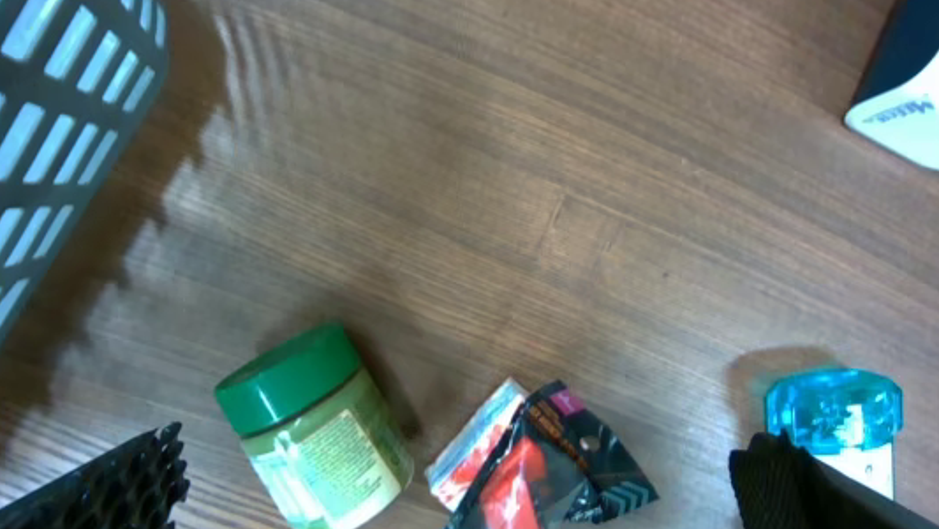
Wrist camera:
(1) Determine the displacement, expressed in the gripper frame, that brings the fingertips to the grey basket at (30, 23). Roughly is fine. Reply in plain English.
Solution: 11 centimetres left, 6 centimetres up and 9 centimetres forward, relative to the hand.
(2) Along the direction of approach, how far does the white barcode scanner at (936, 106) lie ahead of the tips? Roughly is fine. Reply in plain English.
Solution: The white barcode scanner at (936, 106) is 24 centimetres ahead.
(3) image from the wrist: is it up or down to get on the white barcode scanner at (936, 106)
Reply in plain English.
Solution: Up in the wrist-cam view.
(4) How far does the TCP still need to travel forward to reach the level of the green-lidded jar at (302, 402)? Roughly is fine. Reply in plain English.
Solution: The green-lidded jar at (302, 402): 12 centimetres.
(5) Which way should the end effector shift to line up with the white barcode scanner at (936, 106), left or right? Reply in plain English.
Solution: That's right.
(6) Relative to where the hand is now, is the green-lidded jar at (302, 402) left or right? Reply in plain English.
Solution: Going by the photo, left.
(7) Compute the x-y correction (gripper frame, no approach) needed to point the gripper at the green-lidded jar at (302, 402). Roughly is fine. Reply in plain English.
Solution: To line the gripper up with the green-lidded jar at (302, 402) in its own frame, it should move 7 centimetres left and 9 centimetres down.
